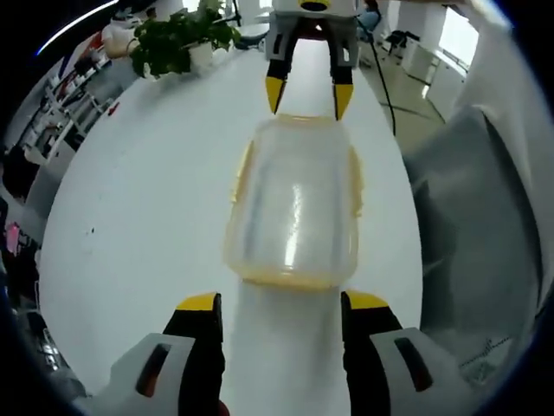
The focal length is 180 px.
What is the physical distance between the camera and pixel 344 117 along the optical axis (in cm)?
30.7

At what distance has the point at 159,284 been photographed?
193mm

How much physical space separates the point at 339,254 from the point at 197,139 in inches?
11.97

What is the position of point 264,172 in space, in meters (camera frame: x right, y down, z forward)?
(-0.025, -0.052, 0.257)

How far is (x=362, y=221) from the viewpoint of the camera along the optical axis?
0.722 ft

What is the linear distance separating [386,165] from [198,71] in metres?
0.587

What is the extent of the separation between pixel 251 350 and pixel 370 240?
194mm

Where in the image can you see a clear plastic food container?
(293, 201)

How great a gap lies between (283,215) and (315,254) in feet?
0.203

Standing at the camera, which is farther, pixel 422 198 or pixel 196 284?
pixel 422 198

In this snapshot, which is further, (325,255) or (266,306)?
(325,255)

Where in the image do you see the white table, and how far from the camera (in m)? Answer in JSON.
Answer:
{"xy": [147, 208], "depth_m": 0.243}

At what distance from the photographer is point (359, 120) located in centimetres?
30.3

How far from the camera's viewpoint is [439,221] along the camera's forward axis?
0.201 meters

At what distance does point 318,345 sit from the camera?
160 millimetres

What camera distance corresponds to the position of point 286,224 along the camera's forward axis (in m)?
0.223

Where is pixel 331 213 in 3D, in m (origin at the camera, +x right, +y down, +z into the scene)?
(0.063, 0.006, 0.226)

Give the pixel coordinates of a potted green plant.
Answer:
(177, 39)

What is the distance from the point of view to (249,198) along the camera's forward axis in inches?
9.49

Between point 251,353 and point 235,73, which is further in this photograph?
point 235,73
